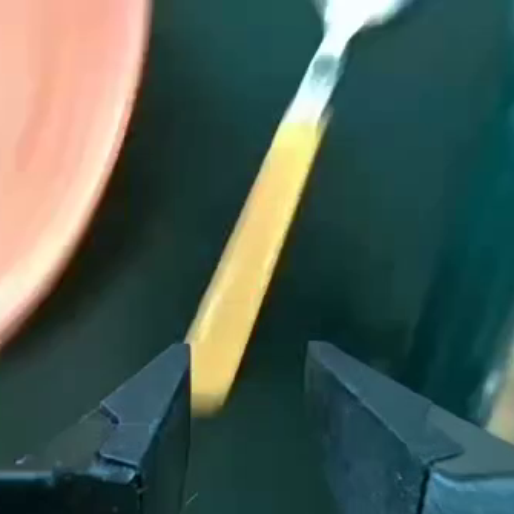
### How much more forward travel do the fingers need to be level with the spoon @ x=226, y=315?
About 5.3 cm.

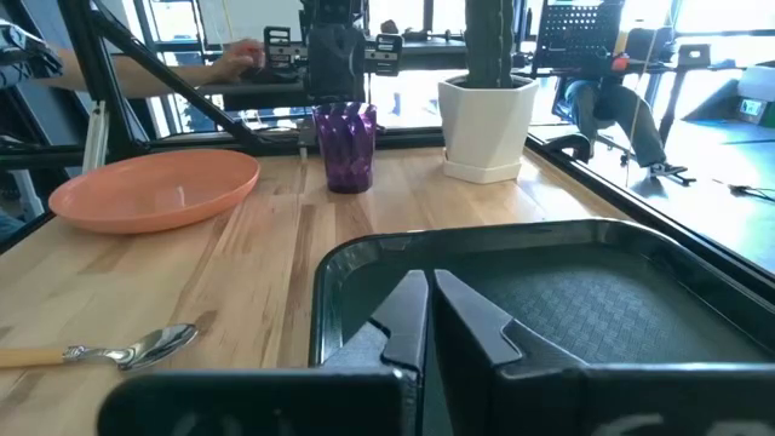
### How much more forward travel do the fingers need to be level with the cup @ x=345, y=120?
About 42.6 cm.

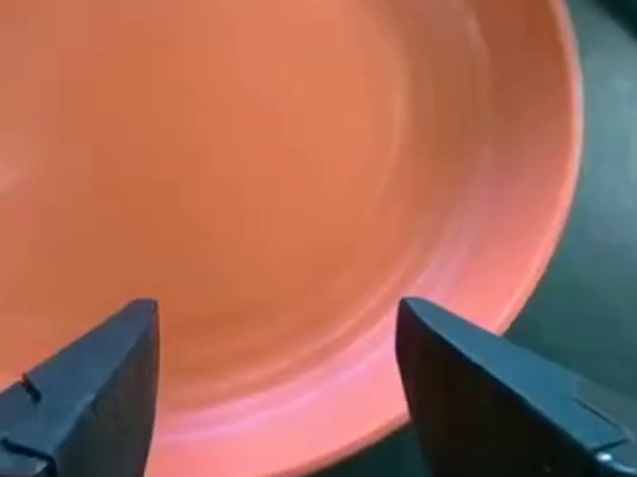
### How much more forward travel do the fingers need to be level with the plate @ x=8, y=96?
About 8.2 cm.

